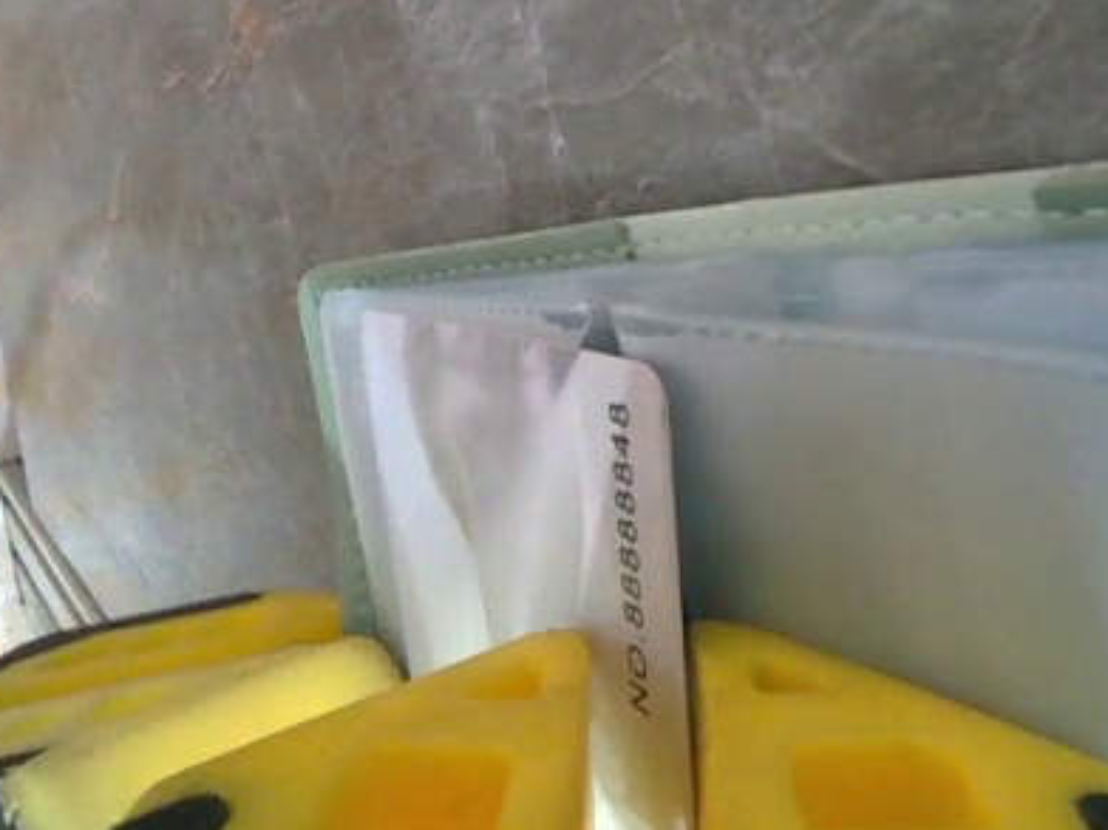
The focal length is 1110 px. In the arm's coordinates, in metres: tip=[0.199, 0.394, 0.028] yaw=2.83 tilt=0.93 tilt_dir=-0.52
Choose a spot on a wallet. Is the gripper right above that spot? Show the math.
Wallet: at (1092, 443)
Where the gripper would land: (653, 676)
Gap right in the picture ~ 0.032 m
Gap up in the picture ~ 0.031 m
Picture right, in the arm's axes = (cos(yaw), sin(yaw)) = (cos(2.83), sin(2.83)) = (-0.952, 0.307)
Picture up, in the arm's axes = (-sin(yaw), cos(yaw)) = (-0.307, -0.952)
Move = gap right * picture right + gap up * picture up = 0.032 * (-0.952, 0.307) + 0.031 * (-0.307, -0.952) = (-0.040, -0.020) m
New position = tip + move = (0.199, 0.394) + (-0.040, -0.020) = (0.159, 0.374) m
Distance to move = sqrt((-0.040)**2 + (-0.020)**2) = 0.045 m
Lined up (within 0.02 m)? 0.045 >= 0.02, so no
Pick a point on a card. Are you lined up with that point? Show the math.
Card: at (633, 497)
Where the gripper would land: (653, 676)
Gap right in the picture ~ 0.000 m
Gap up in the picture ~ 0.018 m
Picture right, in the arm's axes = (cos(yaw), sin(yaw)) = (cos(2.83), sin(2.83)) = (-0.952, 0.307)
Picture up, in the arm's axes = (-sin(yaw), cos(yaw)) = (-0.307, -0.952)
Move = gap right * picture right + gap up * picture up = 0.000 * (-0.952, 0.307) + 0.018 * (-0.307, -0.952) = (-0.006, -0.017) m
New position = tip + move = (0.199, 0.394) + (-0.006, -0.017) = (0.193, 0.377) m
Distance to move = sqrt((-0.006)**2 + (-0.017)**2) = 0.018 m
Lined up (within 0.02 m)? 0.018 < 0.02, so yes
